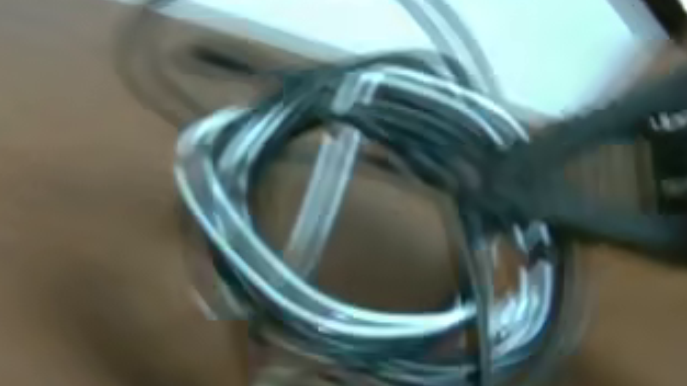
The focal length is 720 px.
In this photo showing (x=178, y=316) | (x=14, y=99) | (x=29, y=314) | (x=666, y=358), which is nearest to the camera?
(x=29, y=314)

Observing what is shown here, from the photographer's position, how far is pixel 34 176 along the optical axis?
1.267 ft

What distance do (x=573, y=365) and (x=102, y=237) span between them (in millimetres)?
378

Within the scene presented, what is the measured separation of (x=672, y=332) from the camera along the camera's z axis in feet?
2.419

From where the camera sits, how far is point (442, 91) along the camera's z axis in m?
0.263

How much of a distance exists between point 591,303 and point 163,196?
0.427 m

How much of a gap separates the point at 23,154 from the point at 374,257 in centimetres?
25.7

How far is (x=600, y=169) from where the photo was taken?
0.817 ft

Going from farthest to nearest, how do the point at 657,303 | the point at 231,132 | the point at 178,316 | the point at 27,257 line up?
the point at 657,303 → the point at 178,316 → the point at 27,257 → the point at 231,132

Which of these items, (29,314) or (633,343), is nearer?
(29,314)

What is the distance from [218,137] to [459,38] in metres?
0.698

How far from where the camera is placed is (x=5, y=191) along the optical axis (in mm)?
364

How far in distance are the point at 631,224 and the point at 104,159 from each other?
315 millimetres

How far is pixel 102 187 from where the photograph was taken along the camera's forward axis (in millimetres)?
415

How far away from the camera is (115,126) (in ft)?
1.550

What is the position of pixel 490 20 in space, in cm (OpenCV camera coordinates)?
(17.7, -21.2, 90.4)

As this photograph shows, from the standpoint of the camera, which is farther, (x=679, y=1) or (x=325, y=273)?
(x=325, y=273)

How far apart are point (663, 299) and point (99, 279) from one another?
0.640m

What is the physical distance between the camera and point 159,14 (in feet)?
2.162

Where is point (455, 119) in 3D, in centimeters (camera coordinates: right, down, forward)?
(3.9, -2.6, 26.4)

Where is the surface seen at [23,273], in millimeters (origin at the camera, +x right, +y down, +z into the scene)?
(-155, 39, 329)

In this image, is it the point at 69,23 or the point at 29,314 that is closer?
the point at 29,314

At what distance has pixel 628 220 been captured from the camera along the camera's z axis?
0.786 ft
